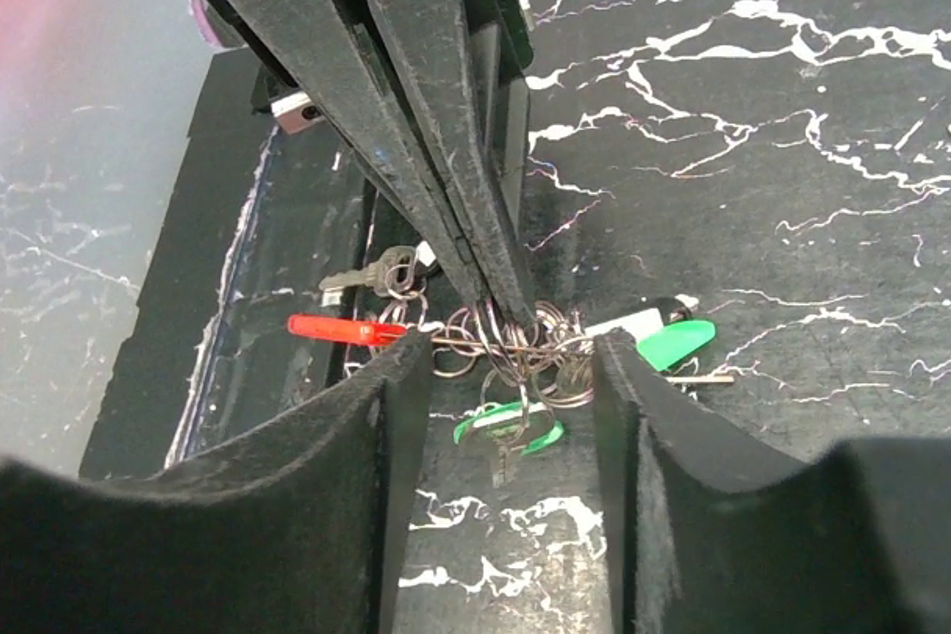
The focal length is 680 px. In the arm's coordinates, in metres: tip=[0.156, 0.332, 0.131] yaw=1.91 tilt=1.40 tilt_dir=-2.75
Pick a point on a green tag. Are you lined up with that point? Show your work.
Green tag: at (665, 348)
Spot straight below the gripper: (602, 464)
Error right in the picture ≈ 0.028 m
Error up in the picture ≈ 0.040 m
Picture right, in the arm's axes = (cos(yaw), sin(yaw)) = (cos(1.91), sin(1.91)) = (-0.333, 0.943)
Picture up, in the arm's axes = (-sin(yaw), cos(yaw)) = (-0.943, -0.333)
Move = error right × picture right + error up × picture up = 0.028 × (-0.333, 0.943) + 0.040 × (-0.943, -0.333) = (-0.047, 0.013) m
Target = tip + move = (0.156, 0.332) + (-0.047, 0.013) = (0.109, 0.345) m
Distance to move = √((-0.047)² + 0.013²) = 0.049 m
Lined up (within 0.02 m)? 0.049 ≥ 0.02, so no
